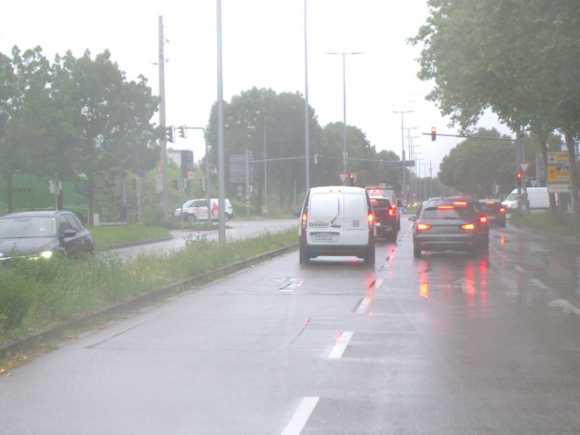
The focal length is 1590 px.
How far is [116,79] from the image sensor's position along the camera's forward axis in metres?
76.4

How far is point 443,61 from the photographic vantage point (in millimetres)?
62488

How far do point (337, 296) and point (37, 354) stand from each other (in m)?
20.6

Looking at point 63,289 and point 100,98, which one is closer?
point 63,289

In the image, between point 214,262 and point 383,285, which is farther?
point 383,285

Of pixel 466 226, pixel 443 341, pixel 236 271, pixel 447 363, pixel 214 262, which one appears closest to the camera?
pixel 447 363

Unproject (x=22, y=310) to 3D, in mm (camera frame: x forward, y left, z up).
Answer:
(15896, 2667, -924)

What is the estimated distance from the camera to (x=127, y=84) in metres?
76.6

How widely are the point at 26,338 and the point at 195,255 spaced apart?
12.4 meters

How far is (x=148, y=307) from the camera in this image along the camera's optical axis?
2160cm

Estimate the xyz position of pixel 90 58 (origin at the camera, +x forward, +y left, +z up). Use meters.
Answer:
(76.95, 9.67, 7.66)

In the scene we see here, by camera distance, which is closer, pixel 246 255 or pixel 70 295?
pixel 70 295

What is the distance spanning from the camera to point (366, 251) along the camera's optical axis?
3560 centimetres

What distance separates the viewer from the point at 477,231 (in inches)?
1609

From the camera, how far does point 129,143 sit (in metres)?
76.5

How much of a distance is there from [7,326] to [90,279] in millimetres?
5407

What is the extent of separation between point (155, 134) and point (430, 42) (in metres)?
17.9

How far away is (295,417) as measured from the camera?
440 inches

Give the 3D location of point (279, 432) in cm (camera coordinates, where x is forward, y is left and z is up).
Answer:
(1081, 7, -146)

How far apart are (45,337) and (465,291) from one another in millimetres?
25857

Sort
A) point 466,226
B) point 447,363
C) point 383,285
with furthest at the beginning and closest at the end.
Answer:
point 466,226, point 383,285, point 447,363

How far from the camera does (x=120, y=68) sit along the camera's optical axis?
250ft

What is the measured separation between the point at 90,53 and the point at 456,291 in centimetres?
3994
